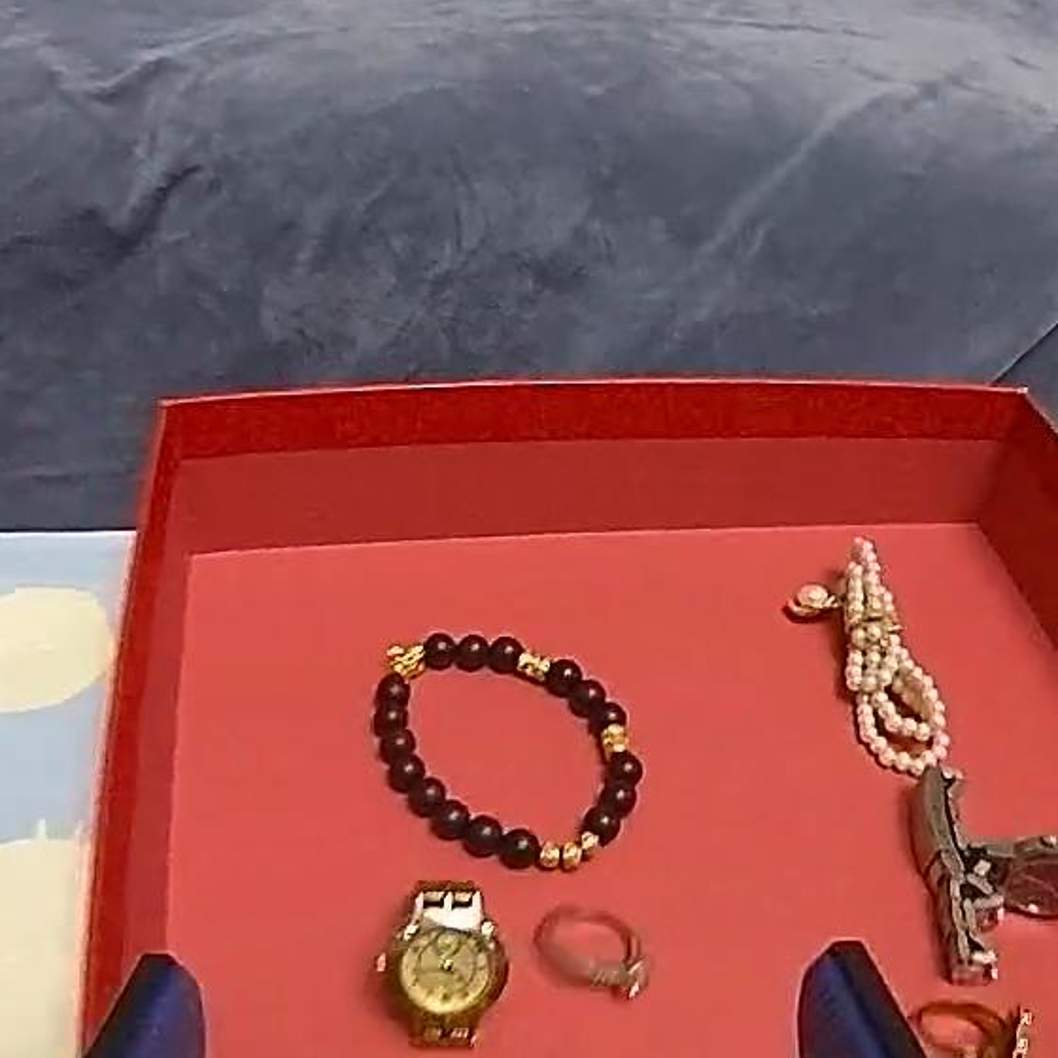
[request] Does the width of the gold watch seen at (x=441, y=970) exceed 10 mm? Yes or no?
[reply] yes
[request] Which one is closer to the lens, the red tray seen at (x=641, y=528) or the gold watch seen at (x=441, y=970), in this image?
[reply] gold watch
